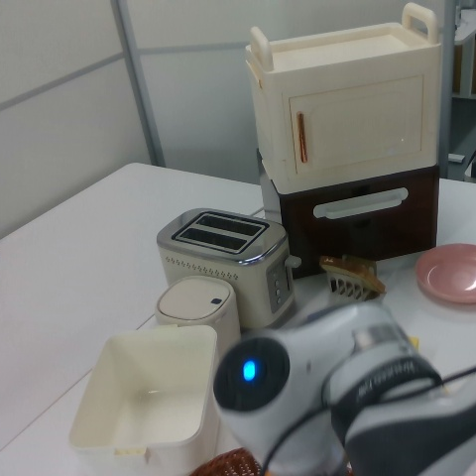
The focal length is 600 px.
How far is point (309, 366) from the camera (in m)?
0.484
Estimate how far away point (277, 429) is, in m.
0.476
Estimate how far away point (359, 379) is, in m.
0.489
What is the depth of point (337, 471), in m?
0.617
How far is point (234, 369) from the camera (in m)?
0.487
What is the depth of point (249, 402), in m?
0.467
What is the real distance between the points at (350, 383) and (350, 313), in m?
0.063
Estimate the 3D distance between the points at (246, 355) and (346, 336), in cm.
8.5
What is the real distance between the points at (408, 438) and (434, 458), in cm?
2.3
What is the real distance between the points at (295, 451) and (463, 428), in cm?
14.5
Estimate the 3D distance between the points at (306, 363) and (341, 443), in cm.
15.5
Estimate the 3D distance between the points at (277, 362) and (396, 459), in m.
0.114
